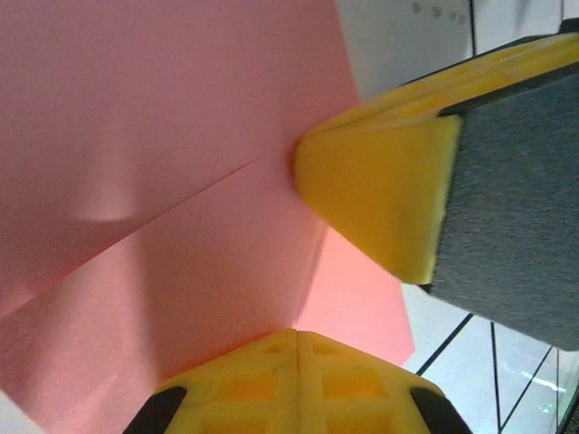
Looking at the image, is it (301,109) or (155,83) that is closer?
(155,83)

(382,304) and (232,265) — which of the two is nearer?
(232,265)

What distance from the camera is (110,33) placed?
6.2 cm

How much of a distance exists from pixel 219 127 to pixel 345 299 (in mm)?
64

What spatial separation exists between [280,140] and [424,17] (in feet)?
0.238

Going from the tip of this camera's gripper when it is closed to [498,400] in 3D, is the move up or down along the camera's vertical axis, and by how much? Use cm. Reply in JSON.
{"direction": "down", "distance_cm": 7.2}

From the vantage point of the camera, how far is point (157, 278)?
7.3 centimetres

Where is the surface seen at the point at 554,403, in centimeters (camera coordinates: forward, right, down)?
(28.2, 21.2, 14.7)

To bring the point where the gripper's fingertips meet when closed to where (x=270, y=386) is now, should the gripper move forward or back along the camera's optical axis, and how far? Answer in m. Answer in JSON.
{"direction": "back", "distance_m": 0.024}

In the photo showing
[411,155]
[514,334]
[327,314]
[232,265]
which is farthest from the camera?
[514,334]

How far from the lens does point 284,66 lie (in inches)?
3.37

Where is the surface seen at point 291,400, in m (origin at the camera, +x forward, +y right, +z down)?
(0.061, 0.001, 0.031)

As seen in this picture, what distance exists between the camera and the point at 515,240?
0.062 m

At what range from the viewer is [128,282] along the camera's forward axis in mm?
70

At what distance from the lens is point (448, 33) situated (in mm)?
127

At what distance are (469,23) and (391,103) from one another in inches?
3.31

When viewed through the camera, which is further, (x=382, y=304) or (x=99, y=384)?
(x=382, y=304)

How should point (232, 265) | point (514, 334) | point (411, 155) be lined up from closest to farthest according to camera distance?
point (411, 155), point (232, 265), point (514, 334)

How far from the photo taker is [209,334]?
8.3 centimetres

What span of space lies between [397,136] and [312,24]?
45mm

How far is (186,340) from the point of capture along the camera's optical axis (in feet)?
0.260

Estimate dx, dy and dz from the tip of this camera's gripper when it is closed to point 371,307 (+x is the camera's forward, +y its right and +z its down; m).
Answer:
(0.025, 0.026, -0.005)

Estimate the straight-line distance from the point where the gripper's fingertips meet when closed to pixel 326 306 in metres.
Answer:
0.018

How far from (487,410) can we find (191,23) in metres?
0.232

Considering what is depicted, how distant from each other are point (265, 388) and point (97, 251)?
0.137ft

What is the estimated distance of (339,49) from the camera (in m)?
0.096

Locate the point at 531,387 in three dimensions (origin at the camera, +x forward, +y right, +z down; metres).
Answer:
(0.241, 0.166, 0.115)
